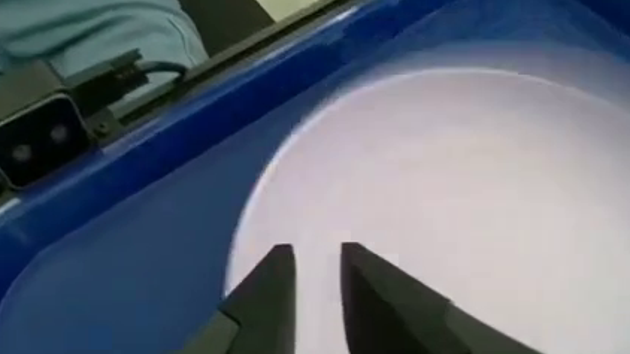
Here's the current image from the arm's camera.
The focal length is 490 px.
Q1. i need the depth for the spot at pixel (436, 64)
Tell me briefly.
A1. Estimated at 315 millimeters.

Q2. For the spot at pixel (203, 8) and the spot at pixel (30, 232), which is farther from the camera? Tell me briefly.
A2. The spot at pixel (203, 8) is further away.

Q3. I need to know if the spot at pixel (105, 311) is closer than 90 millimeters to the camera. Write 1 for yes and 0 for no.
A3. 0

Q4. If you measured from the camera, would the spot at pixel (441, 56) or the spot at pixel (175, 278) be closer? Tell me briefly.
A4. The spot at pixel (175, 278) is the nearer one.

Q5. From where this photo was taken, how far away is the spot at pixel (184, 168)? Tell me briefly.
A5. 256 millimeters.

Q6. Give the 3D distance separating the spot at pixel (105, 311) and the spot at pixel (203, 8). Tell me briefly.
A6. Estimated: 349 millimeters.

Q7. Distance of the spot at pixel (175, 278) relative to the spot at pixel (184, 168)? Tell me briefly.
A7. I get 61 millimeters.

